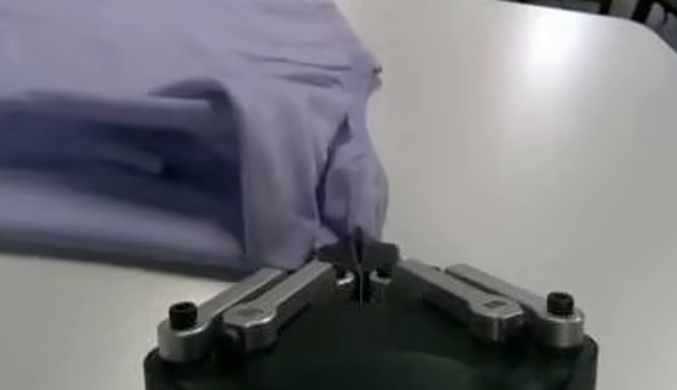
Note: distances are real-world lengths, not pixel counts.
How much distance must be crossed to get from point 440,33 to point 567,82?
105 mm

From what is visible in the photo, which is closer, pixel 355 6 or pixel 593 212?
pixel 593 212

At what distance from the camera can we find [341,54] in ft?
1.25

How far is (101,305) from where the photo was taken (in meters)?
0.21

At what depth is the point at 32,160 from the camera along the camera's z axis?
10.28 inches

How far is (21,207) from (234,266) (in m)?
0.09

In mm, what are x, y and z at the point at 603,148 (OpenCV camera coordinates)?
(158, -28, 331)

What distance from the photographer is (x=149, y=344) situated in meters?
0.20

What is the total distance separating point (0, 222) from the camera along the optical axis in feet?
0.75

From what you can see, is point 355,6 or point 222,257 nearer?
point 222,257

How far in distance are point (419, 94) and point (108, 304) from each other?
0.736 feet

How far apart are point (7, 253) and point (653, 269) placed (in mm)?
267

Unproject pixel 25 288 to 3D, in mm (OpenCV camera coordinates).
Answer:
(-110, 33, 210)

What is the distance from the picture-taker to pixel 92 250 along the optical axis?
228 mm

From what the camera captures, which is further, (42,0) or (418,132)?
(42,0)

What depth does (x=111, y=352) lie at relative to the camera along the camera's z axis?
194 millimetres

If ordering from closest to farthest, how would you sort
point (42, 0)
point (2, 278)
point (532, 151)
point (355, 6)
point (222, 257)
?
1. point (2, 278)
2. point (222, 257)
3. point (532, 151)
4. point (42, 0)
5. point (355, 6)

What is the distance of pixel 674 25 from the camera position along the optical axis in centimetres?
300.1

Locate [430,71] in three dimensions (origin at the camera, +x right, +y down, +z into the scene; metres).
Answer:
(0.063, -0.084, 0.386)

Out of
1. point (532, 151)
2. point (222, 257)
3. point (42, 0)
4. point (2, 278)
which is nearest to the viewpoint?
point (2, 278)

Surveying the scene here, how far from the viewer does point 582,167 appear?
1.026 ft

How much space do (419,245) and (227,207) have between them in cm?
8.7

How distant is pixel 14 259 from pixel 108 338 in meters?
0.06
